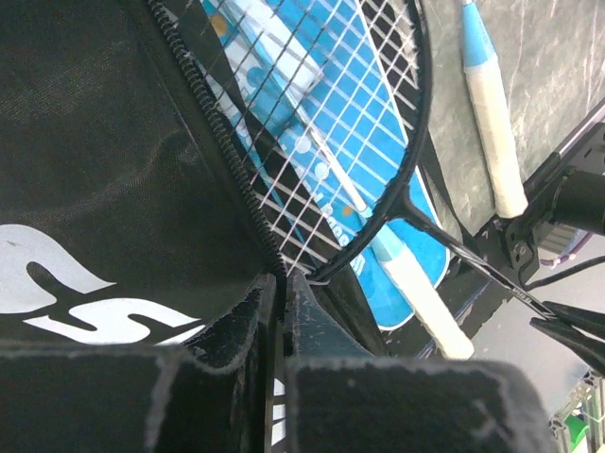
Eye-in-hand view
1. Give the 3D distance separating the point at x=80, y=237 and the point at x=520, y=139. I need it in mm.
The distance is about 400 millimeters.
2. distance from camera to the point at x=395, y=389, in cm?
Estimated at 3.2 centimeters.
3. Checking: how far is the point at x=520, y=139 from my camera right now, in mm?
Maybe 409 millimeters.
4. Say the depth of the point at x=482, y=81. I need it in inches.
The depth is 12.7 inches.
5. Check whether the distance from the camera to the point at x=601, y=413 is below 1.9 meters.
Yes
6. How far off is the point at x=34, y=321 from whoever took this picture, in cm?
Estimated at 21.2 centimeters.
